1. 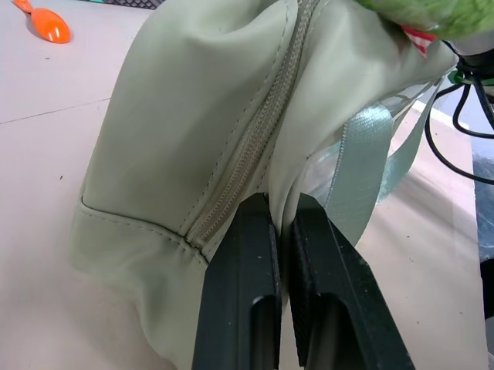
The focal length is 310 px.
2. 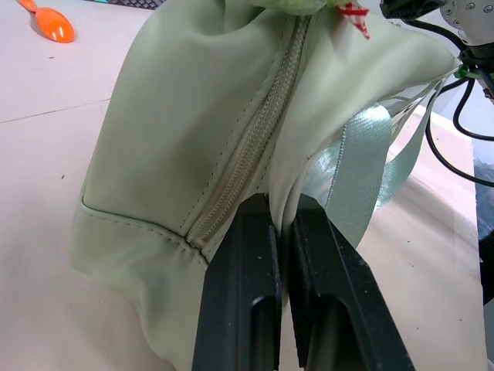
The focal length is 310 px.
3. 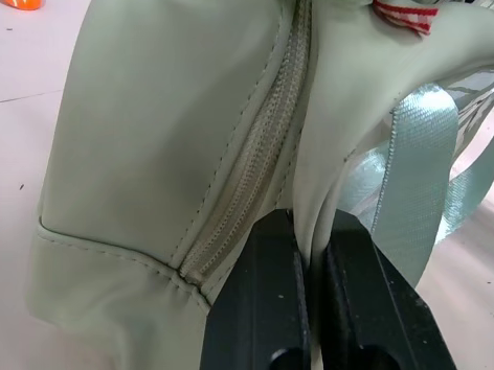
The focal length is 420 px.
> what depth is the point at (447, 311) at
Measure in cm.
24.4 cm.
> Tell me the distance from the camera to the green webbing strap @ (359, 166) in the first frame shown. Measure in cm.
10.1 cm.
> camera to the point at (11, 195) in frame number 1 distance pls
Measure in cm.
19.0 cm.
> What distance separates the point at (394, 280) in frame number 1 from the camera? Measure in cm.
24.1 cm.
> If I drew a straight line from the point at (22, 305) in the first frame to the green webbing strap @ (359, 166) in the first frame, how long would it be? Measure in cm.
16.8 cm.
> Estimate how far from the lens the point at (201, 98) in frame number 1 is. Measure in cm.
9.4 cm.
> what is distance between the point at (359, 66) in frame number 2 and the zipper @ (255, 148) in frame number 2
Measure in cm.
3.7 cm.
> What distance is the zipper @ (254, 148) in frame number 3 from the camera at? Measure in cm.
9.6 cm.
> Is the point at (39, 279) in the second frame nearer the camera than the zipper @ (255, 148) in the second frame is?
No.
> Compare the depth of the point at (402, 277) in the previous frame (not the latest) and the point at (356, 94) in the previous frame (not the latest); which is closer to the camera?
The point at (356, 94) in the previous frame (not the latest).
